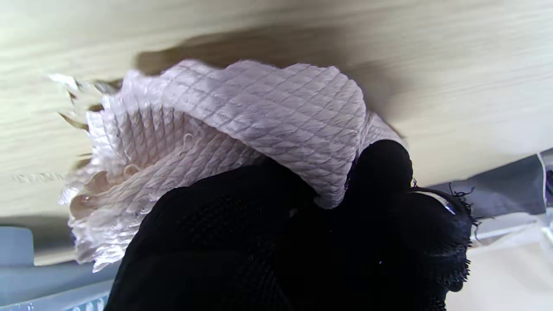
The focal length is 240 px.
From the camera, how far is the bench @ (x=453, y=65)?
About 9.5 centimeters.
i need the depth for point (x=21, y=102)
It's roughly 6.7 centimeters from the lens.
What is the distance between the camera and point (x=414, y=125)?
It's 15.0 centimeters away.
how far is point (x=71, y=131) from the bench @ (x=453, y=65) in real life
Roughly 15.1 centimeters in a straight line.
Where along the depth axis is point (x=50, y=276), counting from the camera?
Somewhere near 18.0 centimeters.
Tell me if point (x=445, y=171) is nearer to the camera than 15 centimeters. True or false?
false
